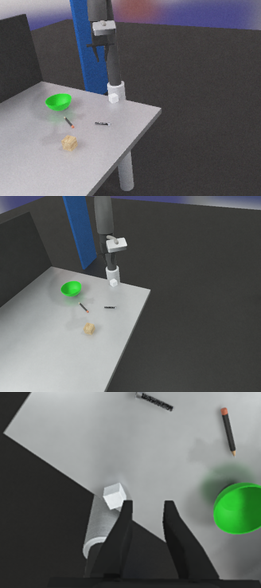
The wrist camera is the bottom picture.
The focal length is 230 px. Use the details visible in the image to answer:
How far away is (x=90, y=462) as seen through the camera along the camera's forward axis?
446 mm

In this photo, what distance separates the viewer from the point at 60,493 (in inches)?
54.41

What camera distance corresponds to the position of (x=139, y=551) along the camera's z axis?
1656mm

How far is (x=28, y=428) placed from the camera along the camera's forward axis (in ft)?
1.333

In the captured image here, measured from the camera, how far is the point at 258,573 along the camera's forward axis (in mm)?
637

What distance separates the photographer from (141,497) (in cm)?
49.4

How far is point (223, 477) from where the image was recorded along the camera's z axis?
47.0 cm
